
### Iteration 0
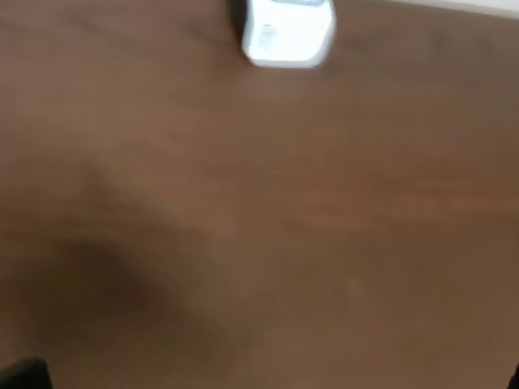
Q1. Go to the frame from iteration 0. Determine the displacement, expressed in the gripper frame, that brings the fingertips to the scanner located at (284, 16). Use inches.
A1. 0.3 in to the right, then 1.6 in up, then 16.7 in forward


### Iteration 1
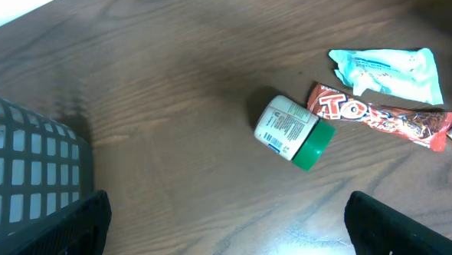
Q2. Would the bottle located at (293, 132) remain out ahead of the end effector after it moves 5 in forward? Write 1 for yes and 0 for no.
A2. 1

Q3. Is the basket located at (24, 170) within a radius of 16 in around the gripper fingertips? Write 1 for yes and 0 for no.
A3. 1

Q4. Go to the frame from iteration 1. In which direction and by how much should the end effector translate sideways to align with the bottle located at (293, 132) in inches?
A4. 3.1 in to the right

